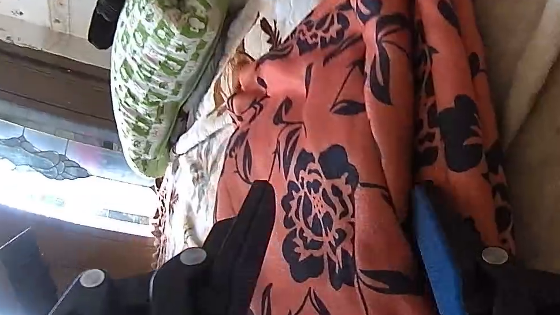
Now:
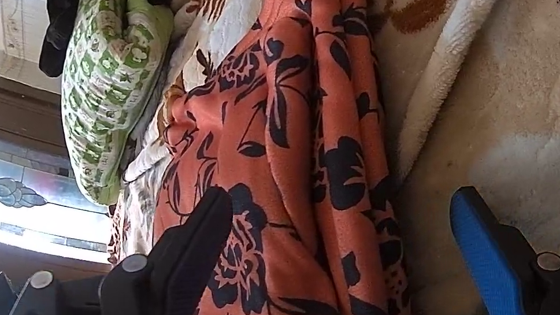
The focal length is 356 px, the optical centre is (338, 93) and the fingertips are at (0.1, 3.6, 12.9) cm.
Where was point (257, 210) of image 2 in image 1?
[354, 174]
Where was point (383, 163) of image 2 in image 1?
[494, 126]
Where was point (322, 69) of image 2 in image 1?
[430, 26]
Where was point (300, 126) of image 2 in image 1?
[404, 85]
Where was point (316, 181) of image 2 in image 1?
[424, 143]
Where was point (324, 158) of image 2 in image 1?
[436, 117]
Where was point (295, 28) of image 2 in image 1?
out of view
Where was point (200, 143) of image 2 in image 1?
[276, 109]
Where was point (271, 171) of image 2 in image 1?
[371, 131]
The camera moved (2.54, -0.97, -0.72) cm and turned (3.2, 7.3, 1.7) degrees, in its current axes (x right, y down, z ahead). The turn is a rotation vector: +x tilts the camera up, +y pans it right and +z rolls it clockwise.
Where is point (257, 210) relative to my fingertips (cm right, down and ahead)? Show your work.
Same point in image 1: (354, 174)
Lens distortion: too large to triangulate
Estimated depth ≈ 13.6 cm
Right of the camera ≈ -3.3 cm
Down from the camera ≈ 4.7 cm
From the fingertips = (right, down, depth) - fingertips = (-3.3, 4.7, 13.6) - (0.1, 3.6, 12.9) = (-3.4, 1.1, 0.7) cm
Would closing now pinch that exact spot? maybe
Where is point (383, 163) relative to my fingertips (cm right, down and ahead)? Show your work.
Same point in image 1: (494, 126)
Lens distortion: too large to triangulate
Estimated depth ≈ 13.7 cm
Right of the camera = (x - centre x) × depth / focal length = (383 - 338) × 13.7 / 356 = 1.7 cm
Down from the camera = (y - centre y) × depth / focal length = (163 - 93) × 13.7 / 356 = 2.7 cm
From the fingertips = (right, down, depth) - fingertips = (1.7, 2.7, 13.7) - (0.1, 3.6, 12.9) = (1.6, -0.9, 0.8) cm
Would closing now pinch that exact spot? maybe
